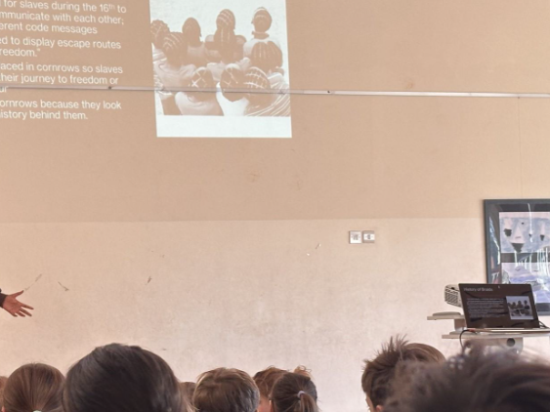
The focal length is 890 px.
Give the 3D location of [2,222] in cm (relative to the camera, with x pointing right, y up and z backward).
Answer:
(-180, -11, -582)

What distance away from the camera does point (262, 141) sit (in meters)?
6.48

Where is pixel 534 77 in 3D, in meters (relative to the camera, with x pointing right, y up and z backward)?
(2.03, 1.00, -7.15)

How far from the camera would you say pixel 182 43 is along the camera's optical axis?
20.8 ft

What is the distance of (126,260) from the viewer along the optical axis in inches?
239

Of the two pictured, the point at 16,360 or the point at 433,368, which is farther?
the point at 16,360

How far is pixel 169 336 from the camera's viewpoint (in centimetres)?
610

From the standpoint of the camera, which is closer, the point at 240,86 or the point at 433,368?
the point at 433,368

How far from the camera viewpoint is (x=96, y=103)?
6115 mm

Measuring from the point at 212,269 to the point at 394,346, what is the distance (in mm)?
3920

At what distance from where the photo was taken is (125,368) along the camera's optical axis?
1.45 m

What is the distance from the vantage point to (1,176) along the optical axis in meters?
5.84

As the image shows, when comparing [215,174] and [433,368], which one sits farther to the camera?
[215,174]

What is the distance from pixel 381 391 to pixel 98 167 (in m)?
4.16

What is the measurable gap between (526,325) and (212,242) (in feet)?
7.27

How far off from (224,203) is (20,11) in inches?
74.8

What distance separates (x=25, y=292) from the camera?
19.1 feet

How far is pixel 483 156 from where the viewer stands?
22.9 feet

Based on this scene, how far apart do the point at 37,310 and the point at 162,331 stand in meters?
0.86

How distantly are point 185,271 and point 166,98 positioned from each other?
48.6 inches

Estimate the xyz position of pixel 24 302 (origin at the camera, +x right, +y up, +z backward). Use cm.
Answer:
(-167, -64, -583)
